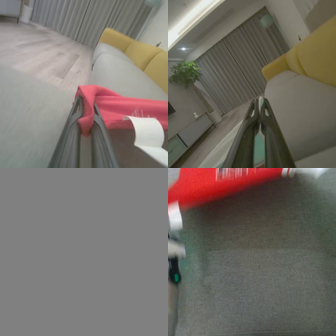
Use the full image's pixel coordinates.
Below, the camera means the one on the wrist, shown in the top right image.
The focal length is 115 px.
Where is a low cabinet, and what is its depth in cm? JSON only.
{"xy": [193, 130], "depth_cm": 233.4}
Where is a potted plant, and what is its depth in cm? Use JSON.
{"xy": [184, 72], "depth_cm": 286.9}
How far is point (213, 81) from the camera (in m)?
3.659
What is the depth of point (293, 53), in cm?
150.3
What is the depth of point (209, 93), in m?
3.758
